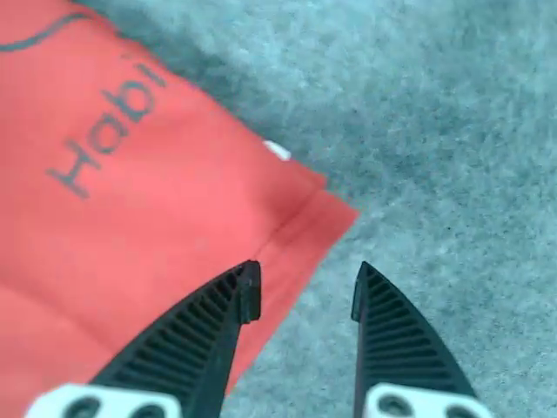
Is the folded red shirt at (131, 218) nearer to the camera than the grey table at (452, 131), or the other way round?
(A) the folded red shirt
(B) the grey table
(A) the folded red shirt
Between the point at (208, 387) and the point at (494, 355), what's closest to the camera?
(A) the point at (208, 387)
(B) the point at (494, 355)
(A) the point at (208, 387)
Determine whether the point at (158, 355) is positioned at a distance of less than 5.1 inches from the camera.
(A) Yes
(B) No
(A) Yes
